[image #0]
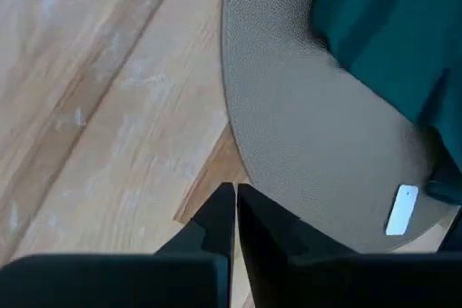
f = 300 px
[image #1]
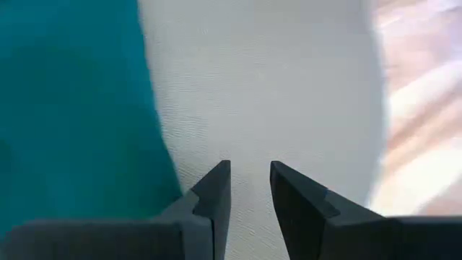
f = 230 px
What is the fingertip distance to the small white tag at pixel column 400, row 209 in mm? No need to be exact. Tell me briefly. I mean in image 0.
My estimate: 254 millimetres.
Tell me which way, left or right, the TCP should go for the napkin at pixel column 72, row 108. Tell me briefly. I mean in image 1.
Left, as far as I can tell.
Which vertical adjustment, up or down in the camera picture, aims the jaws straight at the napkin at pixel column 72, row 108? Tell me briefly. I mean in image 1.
Up, in the camera frame.
